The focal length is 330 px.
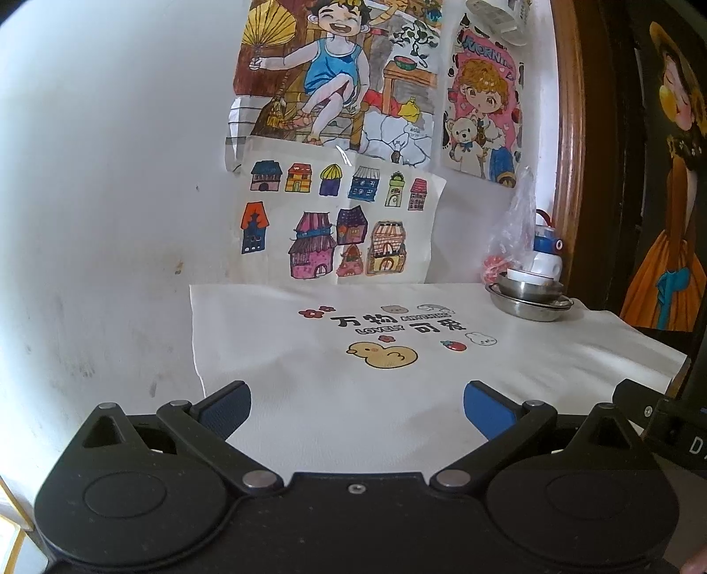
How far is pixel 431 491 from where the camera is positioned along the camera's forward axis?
0.06 meters

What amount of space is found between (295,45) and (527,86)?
0.62 meters

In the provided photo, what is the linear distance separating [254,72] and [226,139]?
11.8 centimetres

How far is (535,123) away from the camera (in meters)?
0.69

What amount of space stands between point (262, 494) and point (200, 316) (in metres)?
0.36

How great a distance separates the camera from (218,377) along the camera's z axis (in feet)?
0.82

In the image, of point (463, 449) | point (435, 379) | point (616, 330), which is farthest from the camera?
point (616, 330)

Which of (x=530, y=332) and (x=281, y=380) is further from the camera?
(x=530, y=332)

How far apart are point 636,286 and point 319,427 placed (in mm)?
1116

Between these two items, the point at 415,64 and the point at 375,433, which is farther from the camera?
the point at 415,64

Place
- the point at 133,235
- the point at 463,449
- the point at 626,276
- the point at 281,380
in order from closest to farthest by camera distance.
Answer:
the point at 463,449, the point at 281,380, the point at 133,235, the point at 626,276

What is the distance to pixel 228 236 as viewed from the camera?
47.8 centimetres

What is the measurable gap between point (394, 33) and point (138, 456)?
0.69 metres

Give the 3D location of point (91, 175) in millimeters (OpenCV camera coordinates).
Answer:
(-394, -191, 345)

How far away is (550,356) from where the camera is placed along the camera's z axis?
368mm

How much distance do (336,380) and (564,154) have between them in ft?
2.61

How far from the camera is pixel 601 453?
0.06 m

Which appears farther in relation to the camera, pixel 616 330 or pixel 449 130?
pixel 449 130

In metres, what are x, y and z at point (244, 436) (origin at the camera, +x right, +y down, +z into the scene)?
(-0.074, 0.087, 0.196)

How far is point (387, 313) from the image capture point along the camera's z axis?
1.533 ft

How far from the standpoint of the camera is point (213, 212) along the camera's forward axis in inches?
17.94

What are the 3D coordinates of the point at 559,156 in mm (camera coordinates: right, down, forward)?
(517, -378, 666)

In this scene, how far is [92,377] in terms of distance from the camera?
1.406ft
